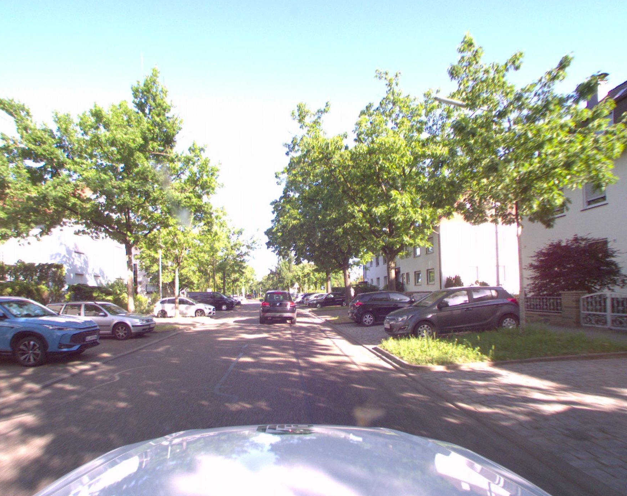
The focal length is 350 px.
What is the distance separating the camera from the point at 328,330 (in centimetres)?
1408

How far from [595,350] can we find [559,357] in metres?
0.83

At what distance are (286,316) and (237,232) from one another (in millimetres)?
30189

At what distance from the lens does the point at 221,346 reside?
31.7 feet

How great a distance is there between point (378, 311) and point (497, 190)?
862cm

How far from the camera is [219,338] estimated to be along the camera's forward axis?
37.0 feet

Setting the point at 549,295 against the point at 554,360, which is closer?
the point at 554,360

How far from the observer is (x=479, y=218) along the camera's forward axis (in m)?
9.32

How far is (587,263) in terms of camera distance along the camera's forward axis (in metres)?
13.1

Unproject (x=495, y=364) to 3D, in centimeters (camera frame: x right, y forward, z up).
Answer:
(343, 678, -221)

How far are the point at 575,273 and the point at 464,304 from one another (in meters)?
5.35

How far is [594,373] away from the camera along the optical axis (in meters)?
5.91

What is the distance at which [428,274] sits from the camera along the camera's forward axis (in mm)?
33475

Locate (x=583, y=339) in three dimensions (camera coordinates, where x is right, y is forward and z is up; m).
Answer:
(5.68, 7.82, -1.96)

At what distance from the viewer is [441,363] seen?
6.84 m

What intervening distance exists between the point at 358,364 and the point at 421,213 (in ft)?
34.6

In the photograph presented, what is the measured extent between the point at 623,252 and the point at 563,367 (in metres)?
12.3

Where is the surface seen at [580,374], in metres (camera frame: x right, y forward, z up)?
(4.27, 5.86, -2.04)

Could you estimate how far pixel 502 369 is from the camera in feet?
21.0

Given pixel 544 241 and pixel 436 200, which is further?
pixel 544 241

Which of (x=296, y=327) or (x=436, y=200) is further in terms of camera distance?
(x=296, y=327)

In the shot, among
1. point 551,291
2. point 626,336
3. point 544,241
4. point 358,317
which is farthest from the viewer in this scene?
point 544,241

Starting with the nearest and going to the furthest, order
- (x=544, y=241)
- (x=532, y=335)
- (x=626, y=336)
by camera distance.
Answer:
1. (x=532, y=335)
2. (x=626, y=336)
3. (x=544, y=241)
